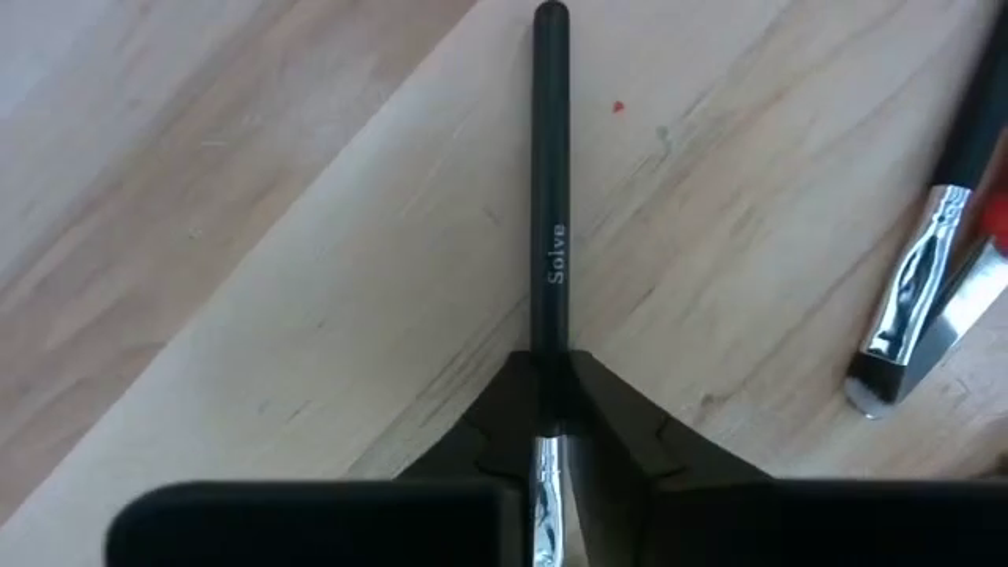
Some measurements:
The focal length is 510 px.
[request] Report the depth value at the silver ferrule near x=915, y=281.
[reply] From the lens, the silver ferrule near x=915, y=281 is about 0.09 metres away.
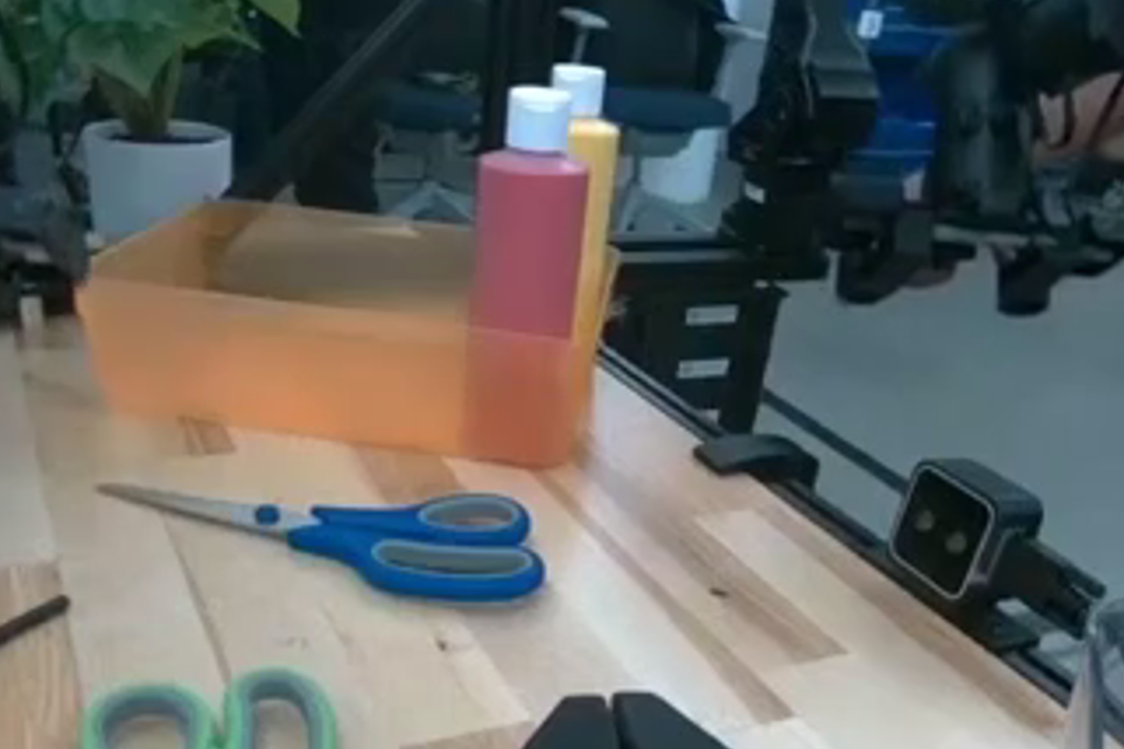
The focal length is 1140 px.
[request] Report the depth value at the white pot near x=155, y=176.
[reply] From the lens, the white pot near x=155, y=176 is about 0.73 metres away.
